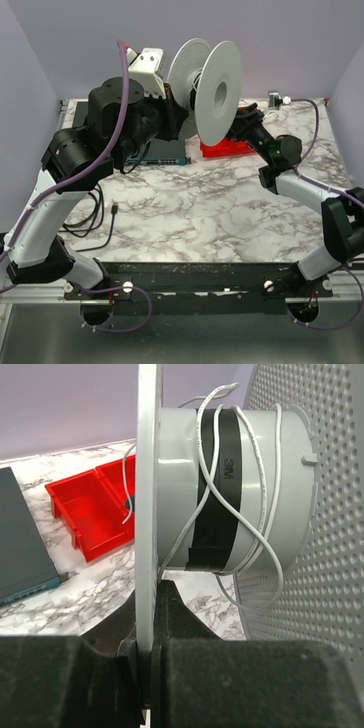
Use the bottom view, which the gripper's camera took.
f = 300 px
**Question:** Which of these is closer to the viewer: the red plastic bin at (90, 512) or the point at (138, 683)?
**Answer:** the point at (138, 683)

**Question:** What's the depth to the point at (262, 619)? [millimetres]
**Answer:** roughly 164 mm

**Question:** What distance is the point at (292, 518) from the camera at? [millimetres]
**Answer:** roughly 122 mm

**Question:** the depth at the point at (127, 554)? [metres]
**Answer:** roughly 0.691 m

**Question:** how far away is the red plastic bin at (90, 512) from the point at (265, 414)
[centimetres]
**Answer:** roughly 62.9 cm

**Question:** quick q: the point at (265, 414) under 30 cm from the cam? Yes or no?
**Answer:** yes

